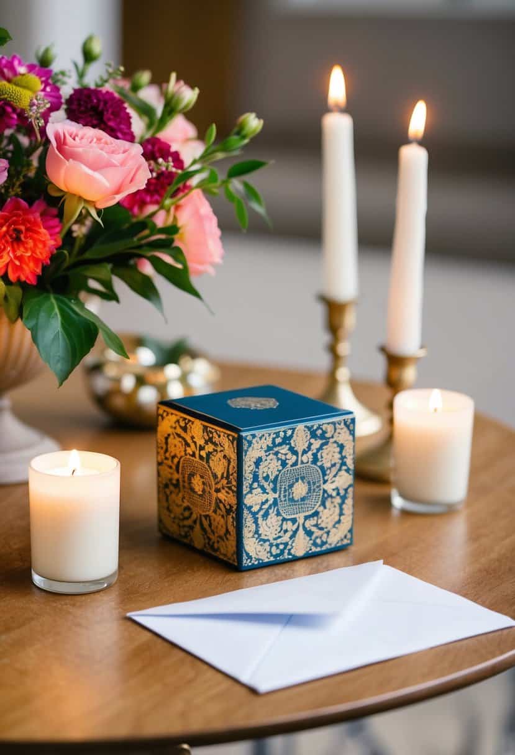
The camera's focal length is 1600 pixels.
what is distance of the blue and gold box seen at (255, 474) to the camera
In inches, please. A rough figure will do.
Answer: Somewhere near 37 inches.
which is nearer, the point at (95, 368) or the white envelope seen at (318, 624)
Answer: Going with the white envelope seen at (318, 624).
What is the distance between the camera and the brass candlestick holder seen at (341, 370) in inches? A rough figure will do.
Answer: Depth: 48 inches.
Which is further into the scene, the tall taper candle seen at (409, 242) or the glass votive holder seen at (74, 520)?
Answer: The farther one is the tall taper candle.
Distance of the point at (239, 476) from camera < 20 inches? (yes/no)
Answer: No
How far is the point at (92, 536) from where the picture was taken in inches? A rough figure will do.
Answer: It's roughly 35 inches from the lens.
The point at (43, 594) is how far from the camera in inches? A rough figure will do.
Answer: 36 inches.
